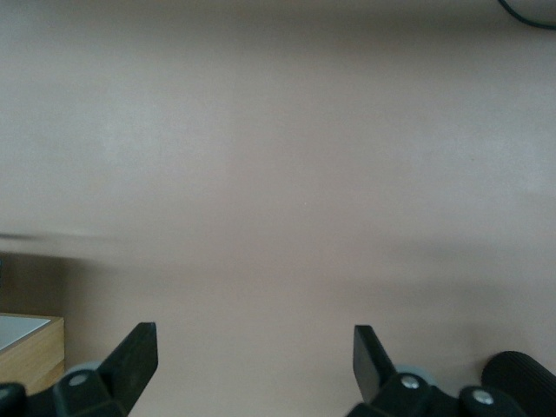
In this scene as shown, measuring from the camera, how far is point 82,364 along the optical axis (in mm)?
573

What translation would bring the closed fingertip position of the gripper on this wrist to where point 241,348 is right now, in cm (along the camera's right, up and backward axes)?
(-5.3, -17.3, -39.8)

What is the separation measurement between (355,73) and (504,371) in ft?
1.684

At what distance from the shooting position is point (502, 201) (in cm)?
52.2

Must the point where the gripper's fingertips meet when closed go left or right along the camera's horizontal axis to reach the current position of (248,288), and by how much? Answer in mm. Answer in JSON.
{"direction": "left", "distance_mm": 41}

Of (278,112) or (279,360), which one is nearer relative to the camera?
(278,112)

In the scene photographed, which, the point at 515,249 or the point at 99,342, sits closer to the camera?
the point at 515,249

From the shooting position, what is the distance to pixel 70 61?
0.529 meters

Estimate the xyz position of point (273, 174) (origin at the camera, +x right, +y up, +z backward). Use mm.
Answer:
(-11, 56, -533)

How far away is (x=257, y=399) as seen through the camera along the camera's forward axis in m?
0.568

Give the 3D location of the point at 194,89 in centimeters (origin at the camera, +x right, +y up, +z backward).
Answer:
(-13.5, 18.8, -52.5)

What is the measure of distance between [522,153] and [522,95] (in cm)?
8.6

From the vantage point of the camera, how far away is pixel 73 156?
0.543 m

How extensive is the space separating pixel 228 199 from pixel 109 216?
20.0 cm

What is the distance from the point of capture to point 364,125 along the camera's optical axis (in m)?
0.520

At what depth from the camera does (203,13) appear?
51.4 centimetres

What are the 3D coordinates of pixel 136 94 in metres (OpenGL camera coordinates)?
(-0.227, 0.183, -0.529)

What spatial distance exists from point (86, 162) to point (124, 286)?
0.212 metres

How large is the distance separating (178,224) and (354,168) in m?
0.295

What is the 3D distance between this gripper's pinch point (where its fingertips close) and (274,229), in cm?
37.8

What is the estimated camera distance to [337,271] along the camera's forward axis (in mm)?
543

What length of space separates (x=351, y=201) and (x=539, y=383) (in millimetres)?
357

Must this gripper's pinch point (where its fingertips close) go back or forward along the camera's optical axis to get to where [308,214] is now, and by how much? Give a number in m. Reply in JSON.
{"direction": "forward", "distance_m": 0.373}

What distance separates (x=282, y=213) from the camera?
0.538m
